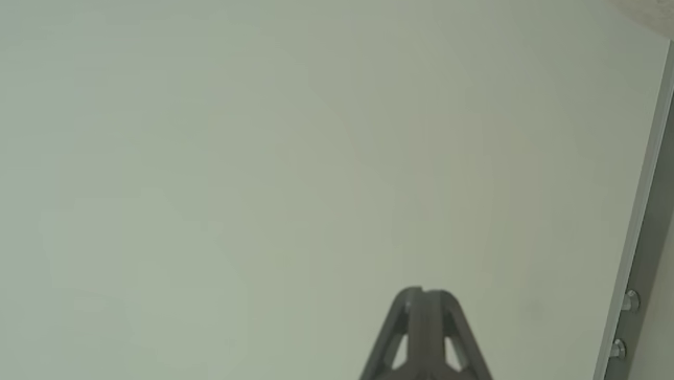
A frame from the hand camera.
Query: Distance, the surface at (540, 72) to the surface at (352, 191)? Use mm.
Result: 284
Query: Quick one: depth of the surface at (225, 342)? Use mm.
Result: 782
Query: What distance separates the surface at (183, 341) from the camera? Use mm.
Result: 781
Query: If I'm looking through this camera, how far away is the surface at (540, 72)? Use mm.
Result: 654
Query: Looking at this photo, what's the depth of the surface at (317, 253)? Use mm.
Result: 739
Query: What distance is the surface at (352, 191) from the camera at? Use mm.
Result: 713
